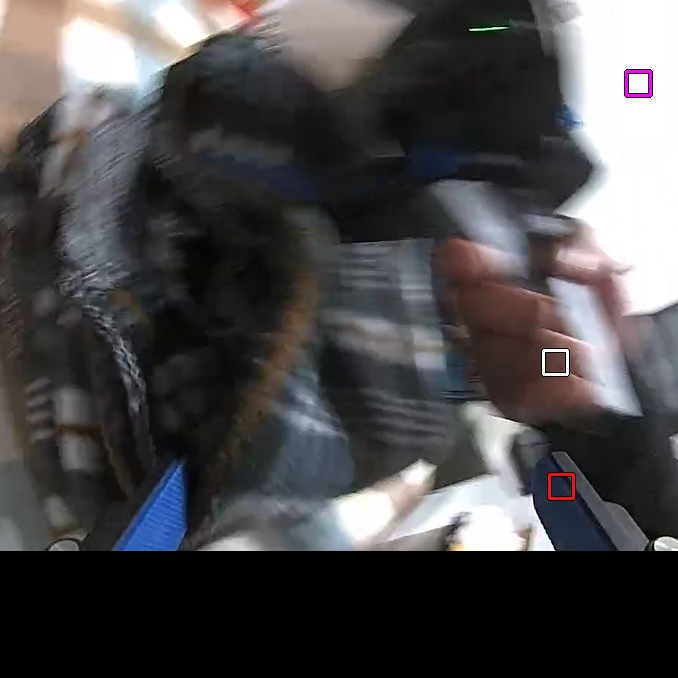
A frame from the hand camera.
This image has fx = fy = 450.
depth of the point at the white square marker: About 0.156 metres
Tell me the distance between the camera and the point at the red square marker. About 0.085 metres
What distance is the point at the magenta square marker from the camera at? About 1.360 metres
